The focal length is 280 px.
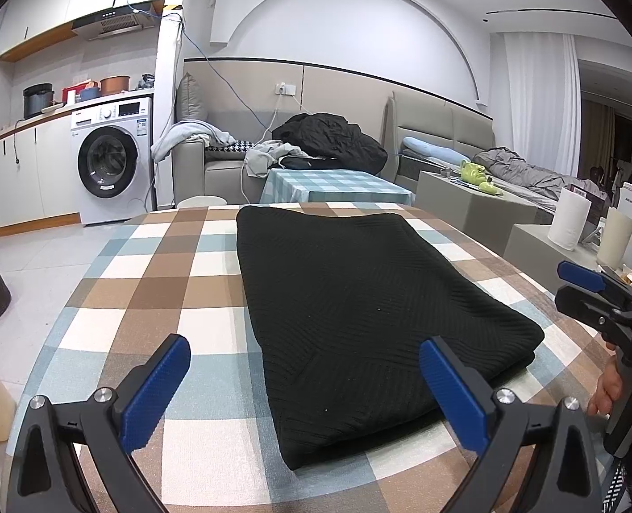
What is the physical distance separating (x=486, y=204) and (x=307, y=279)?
0.847m

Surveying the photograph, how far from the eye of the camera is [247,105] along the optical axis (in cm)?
213.9

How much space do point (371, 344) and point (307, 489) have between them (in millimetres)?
130

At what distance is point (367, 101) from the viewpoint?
2.472 meters

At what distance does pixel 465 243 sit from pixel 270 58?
2.460 metres

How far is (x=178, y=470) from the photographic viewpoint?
0.392ft

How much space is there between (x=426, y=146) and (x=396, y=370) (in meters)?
2.855

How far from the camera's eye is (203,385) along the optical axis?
0.617 feet

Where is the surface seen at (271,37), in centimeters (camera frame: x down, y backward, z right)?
(-203.8, -194.4, -38.9)

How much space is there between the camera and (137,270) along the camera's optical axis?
1.049 ft

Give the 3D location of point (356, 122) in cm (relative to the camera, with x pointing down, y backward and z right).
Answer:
(-134.0, -252.8, 41.9)

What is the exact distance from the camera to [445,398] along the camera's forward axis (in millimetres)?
83

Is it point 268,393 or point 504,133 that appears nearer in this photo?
point 268,393

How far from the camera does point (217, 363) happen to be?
0.695 ft

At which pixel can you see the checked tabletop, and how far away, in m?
(142, 289), 0.285 m

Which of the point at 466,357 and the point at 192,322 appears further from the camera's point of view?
the point at 192,322

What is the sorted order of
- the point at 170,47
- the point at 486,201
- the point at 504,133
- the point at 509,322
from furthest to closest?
the point at 504,133 → the point at 170,47 → the point at 486,201 → the point at 509,322

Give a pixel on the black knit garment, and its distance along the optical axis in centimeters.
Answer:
(365, 316), 25.6 centimeters

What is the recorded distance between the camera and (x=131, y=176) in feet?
5.240
